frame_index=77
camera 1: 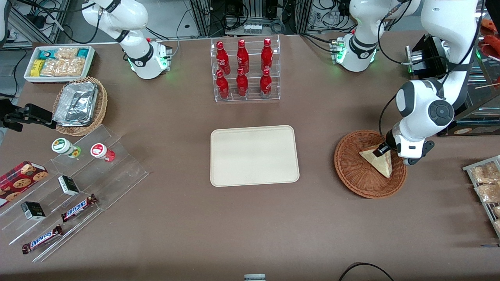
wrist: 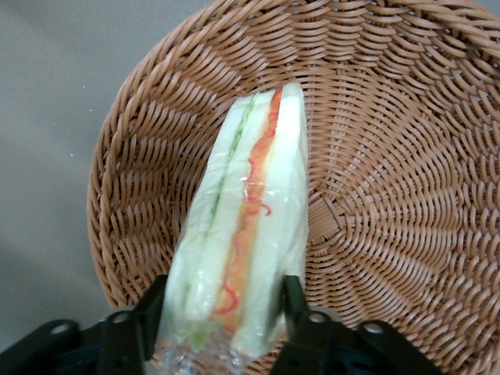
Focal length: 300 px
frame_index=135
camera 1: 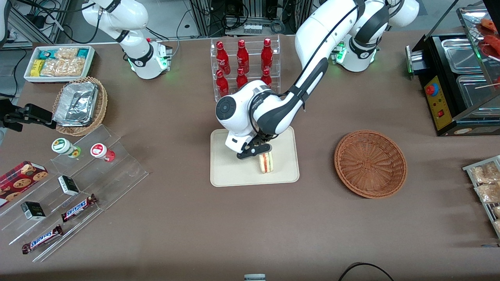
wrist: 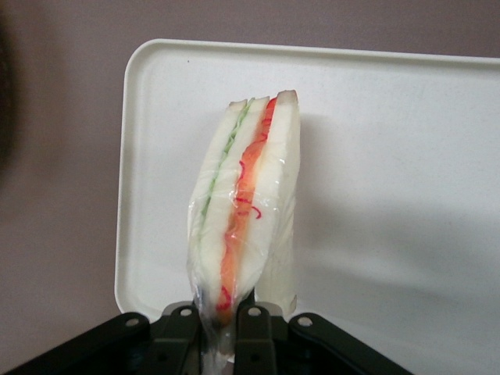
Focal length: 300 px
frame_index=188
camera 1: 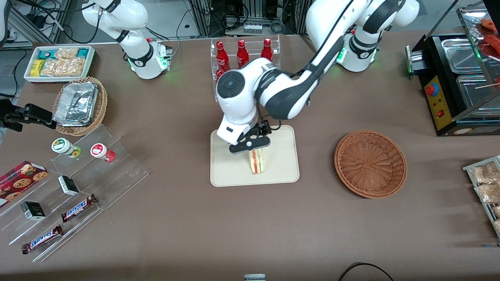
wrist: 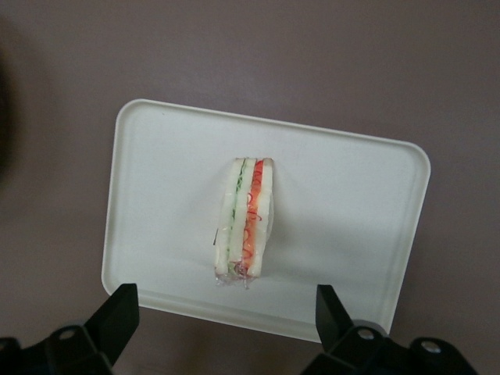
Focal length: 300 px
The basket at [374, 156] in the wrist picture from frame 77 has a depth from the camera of 211 millimeters.
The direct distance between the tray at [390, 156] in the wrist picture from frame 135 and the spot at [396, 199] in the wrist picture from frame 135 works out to 31 millimeters.
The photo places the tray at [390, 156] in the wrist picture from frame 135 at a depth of 214 millimeters.
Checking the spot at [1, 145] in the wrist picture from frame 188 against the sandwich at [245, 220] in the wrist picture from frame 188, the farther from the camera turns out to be the spot at [1, 145] in the wrist picture from frame 188.
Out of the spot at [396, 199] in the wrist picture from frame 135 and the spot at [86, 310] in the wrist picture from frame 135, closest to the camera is the spot at [396, 199] in the wrist picture from frame 135.
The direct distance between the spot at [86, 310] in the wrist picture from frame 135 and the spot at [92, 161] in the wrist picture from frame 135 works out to 166 millimeters.
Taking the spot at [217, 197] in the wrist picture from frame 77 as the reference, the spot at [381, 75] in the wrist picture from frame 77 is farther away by 55 millimeters.
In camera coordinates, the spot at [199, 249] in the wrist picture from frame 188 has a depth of 391 millimeters.
